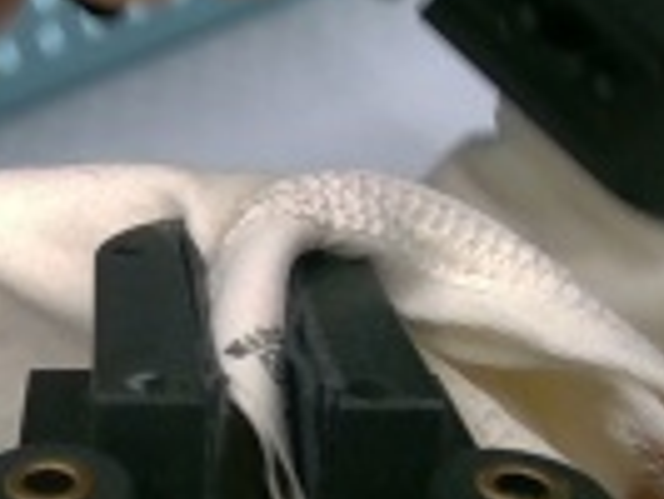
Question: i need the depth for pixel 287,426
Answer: 84 mm

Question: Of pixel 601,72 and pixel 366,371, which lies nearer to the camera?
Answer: pixel 366,371

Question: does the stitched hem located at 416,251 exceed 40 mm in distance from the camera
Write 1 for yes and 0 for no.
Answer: 1

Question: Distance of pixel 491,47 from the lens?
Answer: 118 mm

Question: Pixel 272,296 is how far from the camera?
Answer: 90 mm

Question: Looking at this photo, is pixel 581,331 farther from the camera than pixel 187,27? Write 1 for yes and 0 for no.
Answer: 0

